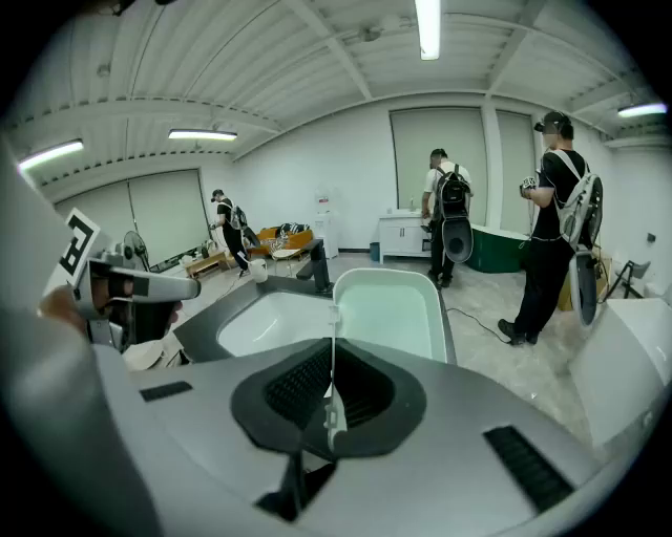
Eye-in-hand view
Work out whether the point at (246, 336) or the point at (398, 164) is the more distant one. Format: JSON
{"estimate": "point at (398, 164)"}

Depth reading at the point at (380, 183)? (in feet) Format: JSON
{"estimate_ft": 8.2}

Using depth, how far is the point at (263, 231) from the point at (246, 336)? (in feet) Format: JSON
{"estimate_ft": 12.6}

Less than 5 ft between the lens and the point at (350, 119)? Format: JSON
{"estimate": false}

What's the spatial distance between the point at (398, 164) and the point at (411, 140)? (in feet) Format: JSON
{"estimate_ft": 1.5}

Which is at less depth: the point at (411, 140) or the point at (263, 231)? Format: JSON
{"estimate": "point at (411, 140)"}

What depth does the camera see the point at (207, 149) at? (in feet) Format: JSON
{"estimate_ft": 8.6}

